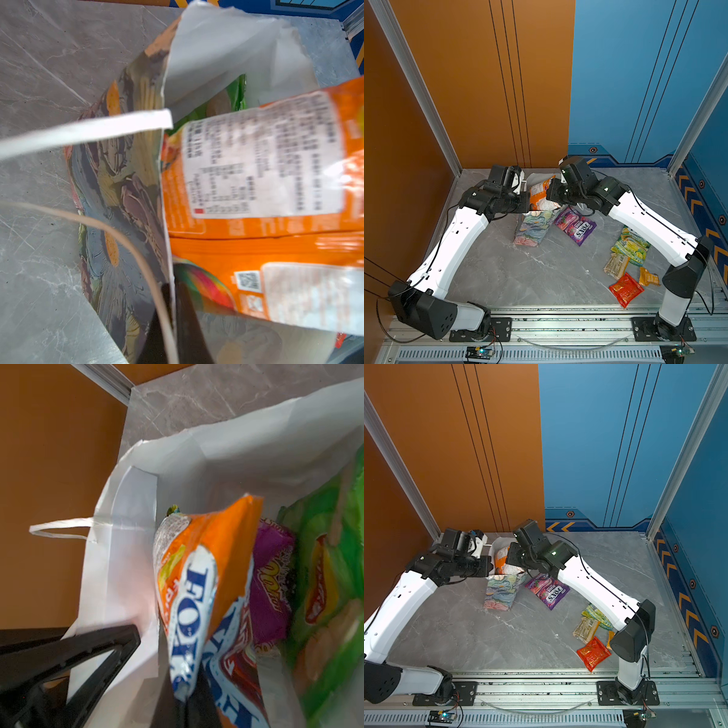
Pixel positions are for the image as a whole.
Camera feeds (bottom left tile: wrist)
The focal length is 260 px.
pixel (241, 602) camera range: 9 cm
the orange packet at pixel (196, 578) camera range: 7 cm
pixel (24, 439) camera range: 52 cm
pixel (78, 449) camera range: 61 cm
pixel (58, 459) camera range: 58 cm
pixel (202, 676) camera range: 8 cm
